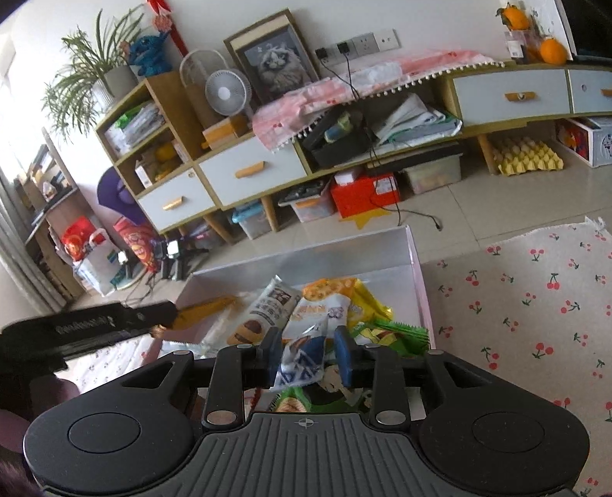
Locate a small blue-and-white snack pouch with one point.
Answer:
[302, 359]

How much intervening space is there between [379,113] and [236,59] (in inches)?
24.14

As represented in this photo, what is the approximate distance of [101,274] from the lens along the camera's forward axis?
146.5 centimetres

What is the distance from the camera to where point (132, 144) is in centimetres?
97.5

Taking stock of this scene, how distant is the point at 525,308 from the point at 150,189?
127.7cm

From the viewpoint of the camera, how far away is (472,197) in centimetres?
83.2

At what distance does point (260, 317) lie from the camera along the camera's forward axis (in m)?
0.229

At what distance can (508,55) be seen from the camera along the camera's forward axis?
688mm

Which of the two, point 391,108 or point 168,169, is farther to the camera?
point 168,169

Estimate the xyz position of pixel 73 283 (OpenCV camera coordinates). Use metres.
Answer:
(-1.963, 0.262, 1.836)

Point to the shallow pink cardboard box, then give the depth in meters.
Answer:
(400, 290), 0.248 meters

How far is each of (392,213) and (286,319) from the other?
792 mm

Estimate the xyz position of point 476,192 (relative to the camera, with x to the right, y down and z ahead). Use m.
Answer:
(0.576, -0.198, 0.845)

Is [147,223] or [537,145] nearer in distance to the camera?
[537,145]

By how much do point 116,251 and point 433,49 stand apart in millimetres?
1993

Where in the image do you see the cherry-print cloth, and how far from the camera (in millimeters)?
(538, 307), 168 millimeters

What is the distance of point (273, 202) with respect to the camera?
1136 mm

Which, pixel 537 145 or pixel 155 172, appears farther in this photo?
pixel 155 172

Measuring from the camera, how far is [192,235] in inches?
49.22

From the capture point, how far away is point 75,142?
1274 millimetres
